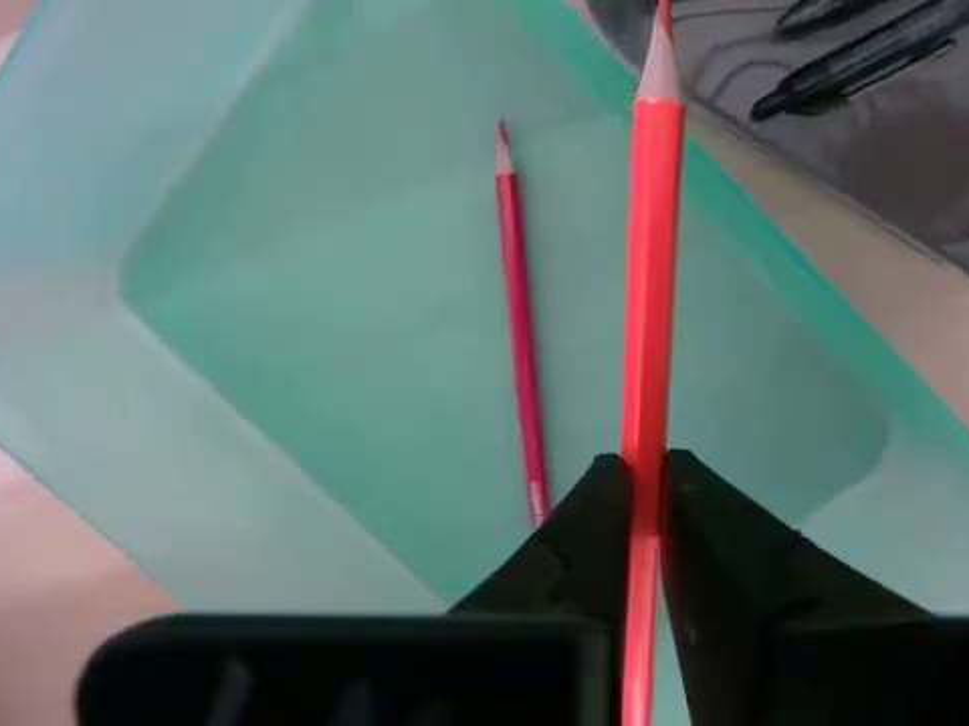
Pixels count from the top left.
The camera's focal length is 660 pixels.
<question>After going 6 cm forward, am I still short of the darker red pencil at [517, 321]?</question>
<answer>yes</answer>
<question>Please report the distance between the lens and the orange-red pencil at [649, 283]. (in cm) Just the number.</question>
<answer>9.4</answer>
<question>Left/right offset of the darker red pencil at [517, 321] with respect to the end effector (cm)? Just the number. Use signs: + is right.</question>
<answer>-2.7</answer>
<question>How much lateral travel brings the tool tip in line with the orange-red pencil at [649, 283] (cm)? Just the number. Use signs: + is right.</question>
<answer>0.2</answer>
